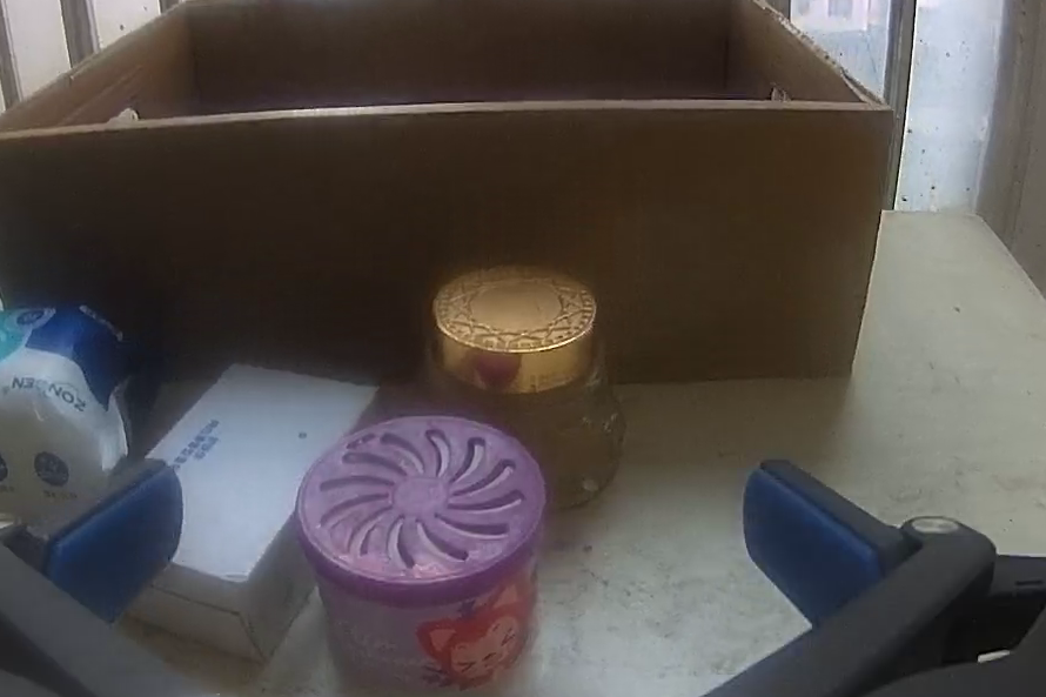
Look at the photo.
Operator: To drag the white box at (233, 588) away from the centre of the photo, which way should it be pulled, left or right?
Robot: left
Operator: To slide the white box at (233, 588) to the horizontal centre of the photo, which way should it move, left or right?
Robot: right
